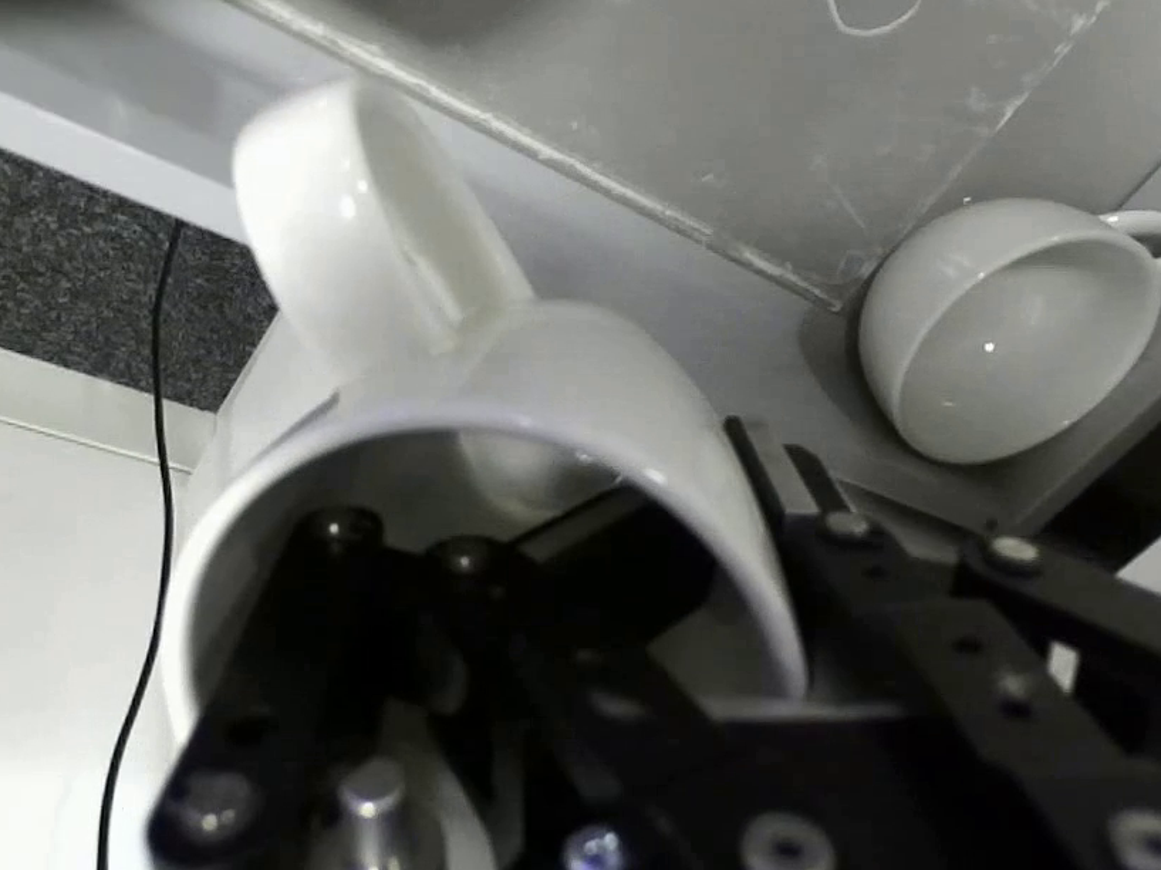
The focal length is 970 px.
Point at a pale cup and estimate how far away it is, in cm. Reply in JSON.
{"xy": [1013, 334], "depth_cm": 36.6}
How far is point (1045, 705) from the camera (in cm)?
8.5
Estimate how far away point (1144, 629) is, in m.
0.109
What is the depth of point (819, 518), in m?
0.126
